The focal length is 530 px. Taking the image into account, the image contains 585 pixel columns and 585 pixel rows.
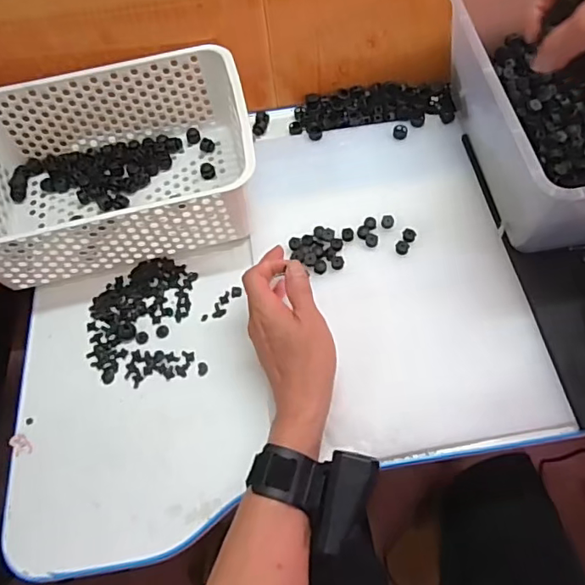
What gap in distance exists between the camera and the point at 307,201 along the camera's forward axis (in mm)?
603

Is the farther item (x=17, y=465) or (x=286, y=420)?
(x=17, y=465)

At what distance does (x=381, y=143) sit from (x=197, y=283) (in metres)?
0.275

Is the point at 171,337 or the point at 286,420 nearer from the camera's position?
the point at 286,420

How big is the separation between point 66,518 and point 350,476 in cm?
25.4

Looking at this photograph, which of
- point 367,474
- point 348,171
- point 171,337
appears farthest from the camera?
point 348,171

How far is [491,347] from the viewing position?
1.695 feet

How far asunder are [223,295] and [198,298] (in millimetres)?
26

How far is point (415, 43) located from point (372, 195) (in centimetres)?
19.5

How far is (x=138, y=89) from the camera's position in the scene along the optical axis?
0.592 m

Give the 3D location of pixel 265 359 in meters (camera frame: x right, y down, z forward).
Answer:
(-0.023, 0.055, 0.463)

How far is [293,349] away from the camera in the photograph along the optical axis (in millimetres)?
443

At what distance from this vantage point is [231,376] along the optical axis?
0.528m

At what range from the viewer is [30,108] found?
1.935 feet

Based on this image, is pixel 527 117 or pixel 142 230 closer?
pixel 142 230

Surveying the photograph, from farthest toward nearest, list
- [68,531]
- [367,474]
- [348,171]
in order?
[348,171] → [68,531] → [367,474]

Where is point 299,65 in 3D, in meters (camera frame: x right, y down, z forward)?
(0.009, -0.277, 0.618)

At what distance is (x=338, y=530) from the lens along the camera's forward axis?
397mm

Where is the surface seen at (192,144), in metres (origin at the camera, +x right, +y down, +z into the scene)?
(-0.123, -0.184, 0.641)

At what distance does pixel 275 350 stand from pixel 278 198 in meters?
0.218

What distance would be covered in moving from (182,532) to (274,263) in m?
0.242

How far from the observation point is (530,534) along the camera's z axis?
0.566 metres

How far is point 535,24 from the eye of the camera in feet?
1.248
